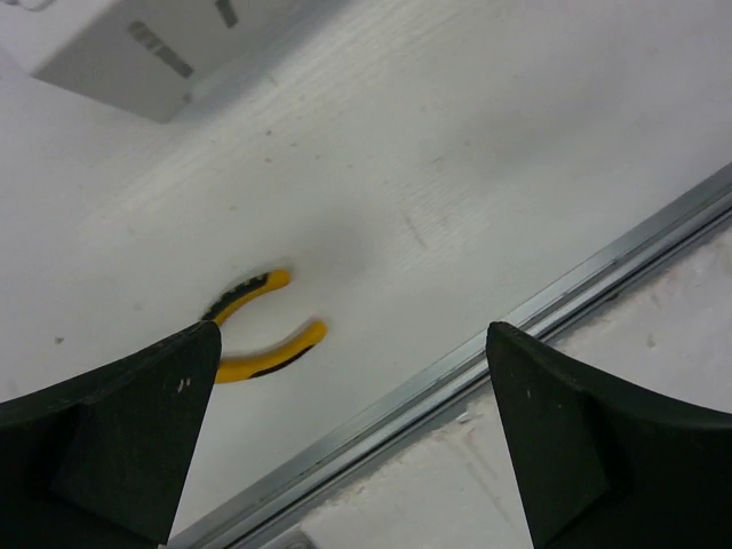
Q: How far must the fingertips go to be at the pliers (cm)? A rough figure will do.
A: approximately 16 centimetres
